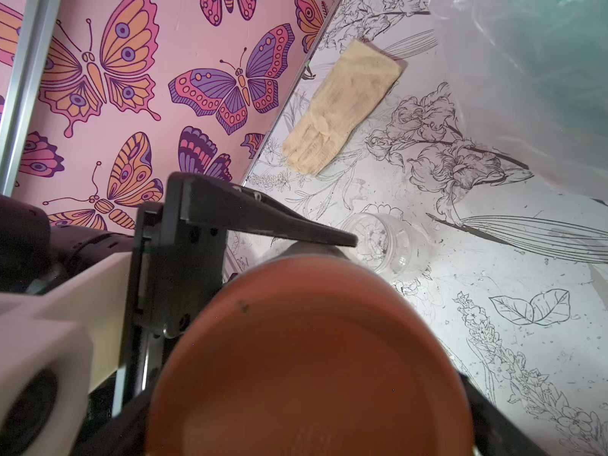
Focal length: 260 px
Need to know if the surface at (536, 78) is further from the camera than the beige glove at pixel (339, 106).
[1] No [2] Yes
1
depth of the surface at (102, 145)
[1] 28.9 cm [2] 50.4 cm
2
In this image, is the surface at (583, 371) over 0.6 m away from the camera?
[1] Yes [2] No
2
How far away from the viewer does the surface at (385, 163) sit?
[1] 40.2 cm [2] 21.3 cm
1
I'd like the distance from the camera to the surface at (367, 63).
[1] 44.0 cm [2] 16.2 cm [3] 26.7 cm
1
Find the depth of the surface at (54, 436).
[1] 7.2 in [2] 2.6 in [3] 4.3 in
2
